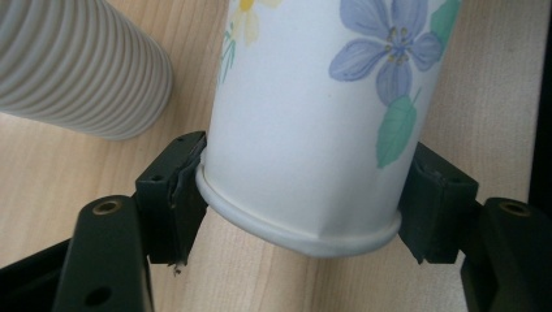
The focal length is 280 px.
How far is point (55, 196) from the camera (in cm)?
18.7
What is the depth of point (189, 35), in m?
0.181
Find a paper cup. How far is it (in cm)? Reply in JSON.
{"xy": [330, 66], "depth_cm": 4.2}
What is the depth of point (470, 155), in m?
0.131
